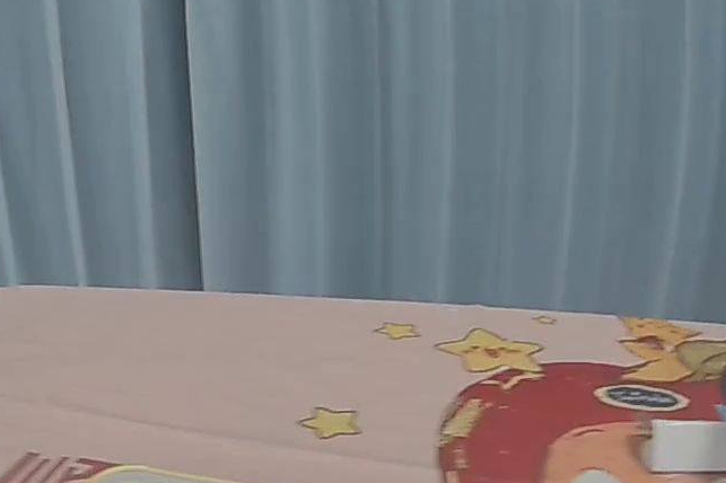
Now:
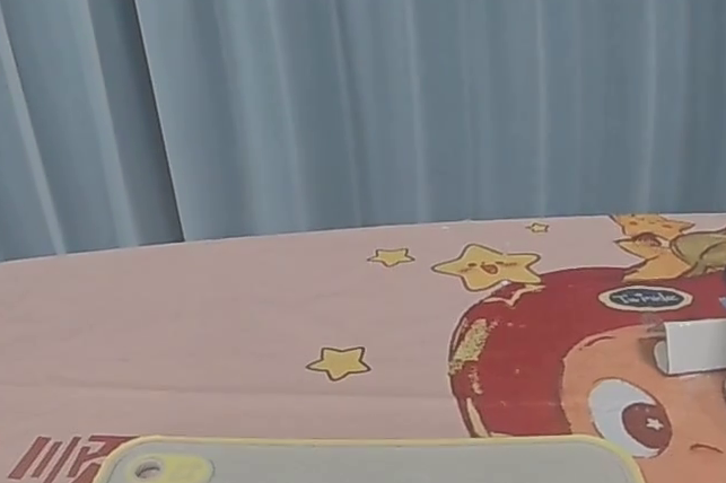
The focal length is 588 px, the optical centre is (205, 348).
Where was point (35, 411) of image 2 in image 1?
[28, 427]
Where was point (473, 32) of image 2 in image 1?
[509, 125]
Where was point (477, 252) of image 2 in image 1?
[481, 336]
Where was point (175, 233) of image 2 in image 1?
[195, 282]
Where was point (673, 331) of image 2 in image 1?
[663, 430]
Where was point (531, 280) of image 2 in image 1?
[530, 368]
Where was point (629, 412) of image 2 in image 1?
out of view
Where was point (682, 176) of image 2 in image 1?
[699, 287]
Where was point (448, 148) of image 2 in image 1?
[472, 235]
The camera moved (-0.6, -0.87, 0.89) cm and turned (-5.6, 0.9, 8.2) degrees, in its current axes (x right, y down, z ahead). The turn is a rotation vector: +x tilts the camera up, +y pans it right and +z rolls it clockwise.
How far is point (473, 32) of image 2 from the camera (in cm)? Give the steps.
In image 1: (509, 125)
Lens distortion: too large to triangulate
Estimated depth: about 80.4 cm
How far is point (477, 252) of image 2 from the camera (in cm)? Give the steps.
In image 1: (481, 336)
Lens distortion: too large to triangulate
Estimated depth: about 44.4 cm
